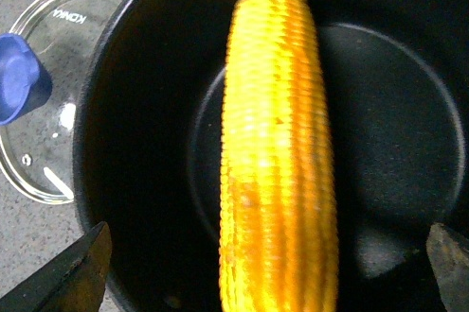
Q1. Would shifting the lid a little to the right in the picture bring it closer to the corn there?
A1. Yes.

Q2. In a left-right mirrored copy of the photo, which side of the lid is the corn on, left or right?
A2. Left.

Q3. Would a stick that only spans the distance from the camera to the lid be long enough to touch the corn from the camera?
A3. Yes.

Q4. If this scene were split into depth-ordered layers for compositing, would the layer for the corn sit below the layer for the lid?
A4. No.

